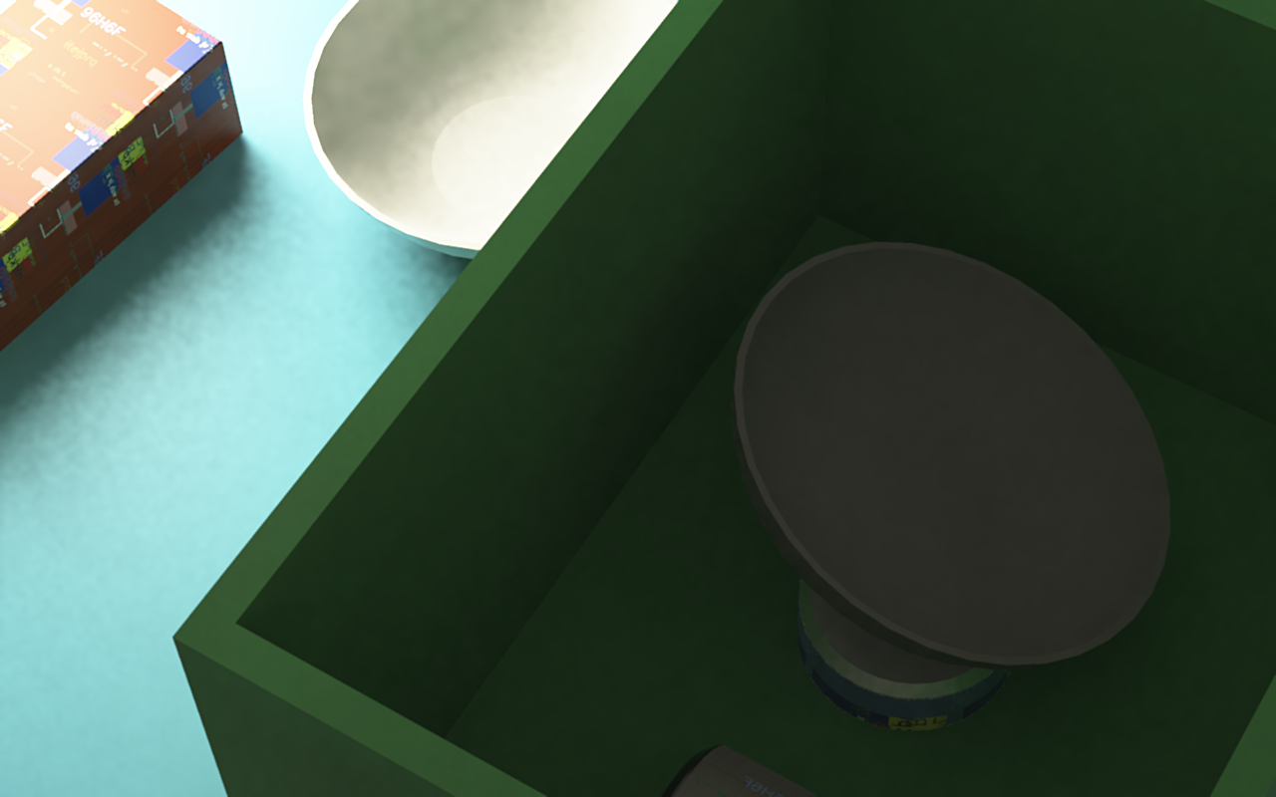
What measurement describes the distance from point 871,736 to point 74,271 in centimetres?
39.6

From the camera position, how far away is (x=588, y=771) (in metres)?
1.004

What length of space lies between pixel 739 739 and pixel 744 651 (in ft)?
0.125

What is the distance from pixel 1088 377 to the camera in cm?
103.0

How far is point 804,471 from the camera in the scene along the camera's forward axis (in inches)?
39.12

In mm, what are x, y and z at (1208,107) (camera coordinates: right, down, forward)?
(207, -106, 964)

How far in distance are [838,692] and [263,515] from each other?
0.808 ft

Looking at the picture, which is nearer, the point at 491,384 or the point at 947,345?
the point at 491,384

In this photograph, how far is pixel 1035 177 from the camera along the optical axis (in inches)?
41.30

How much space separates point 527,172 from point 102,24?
0.634 feet

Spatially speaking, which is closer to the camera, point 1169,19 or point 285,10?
point 1169,19

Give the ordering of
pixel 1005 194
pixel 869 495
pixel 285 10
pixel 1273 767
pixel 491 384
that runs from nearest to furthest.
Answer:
pixel 1273 767 → pixel 491 384 → pixel 869 495 → pixel 1005 194 → pixel 285 10

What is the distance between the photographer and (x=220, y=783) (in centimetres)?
100.8

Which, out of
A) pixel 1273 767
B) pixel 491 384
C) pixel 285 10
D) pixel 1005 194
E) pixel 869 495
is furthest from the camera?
pixel 285 10

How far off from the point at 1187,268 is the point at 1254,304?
29 mm

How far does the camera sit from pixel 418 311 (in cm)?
112.9

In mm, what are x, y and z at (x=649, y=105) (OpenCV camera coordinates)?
(4, -101, 911)

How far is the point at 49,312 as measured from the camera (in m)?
1.132

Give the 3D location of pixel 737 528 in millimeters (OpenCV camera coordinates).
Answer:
(40, 52, 1062)

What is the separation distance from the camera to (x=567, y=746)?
1010 mm

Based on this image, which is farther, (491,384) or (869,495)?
(869,495)

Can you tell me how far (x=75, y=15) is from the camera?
1143 millimetres

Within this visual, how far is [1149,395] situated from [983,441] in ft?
0.323
